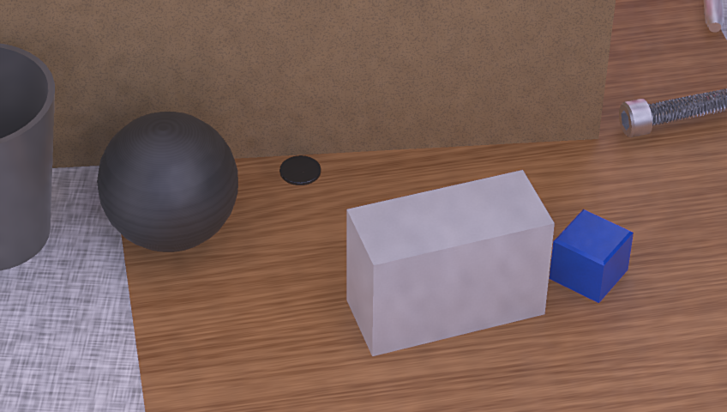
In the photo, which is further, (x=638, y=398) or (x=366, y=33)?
(x=366, y=33)

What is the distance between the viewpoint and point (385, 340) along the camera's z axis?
0.831 meters

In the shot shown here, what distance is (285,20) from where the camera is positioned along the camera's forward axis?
2.877 feet

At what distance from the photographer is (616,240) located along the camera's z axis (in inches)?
33.56

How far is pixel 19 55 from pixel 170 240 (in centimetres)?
11.2

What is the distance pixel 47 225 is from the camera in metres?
0.883

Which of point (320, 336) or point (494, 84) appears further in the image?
point (494, 84)

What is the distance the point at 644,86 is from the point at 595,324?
0.179m

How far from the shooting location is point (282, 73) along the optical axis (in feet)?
2.949

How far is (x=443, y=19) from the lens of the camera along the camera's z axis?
88.5 centimetres

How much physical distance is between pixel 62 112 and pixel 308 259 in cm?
14.3

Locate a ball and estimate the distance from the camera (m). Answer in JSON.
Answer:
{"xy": [167, 181], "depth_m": 0.838}

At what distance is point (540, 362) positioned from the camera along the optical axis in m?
0.833

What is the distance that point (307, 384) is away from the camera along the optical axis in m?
0.823

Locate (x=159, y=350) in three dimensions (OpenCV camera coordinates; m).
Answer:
(-0.093, 0.066, 0.837)

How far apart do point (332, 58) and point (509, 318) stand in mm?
156

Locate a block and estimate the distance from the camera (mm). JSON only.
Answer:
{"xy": [447, 262], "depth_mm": 810}

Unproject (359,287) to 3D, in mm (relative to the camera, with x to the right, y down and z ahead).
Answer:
(-2, 37, 830)
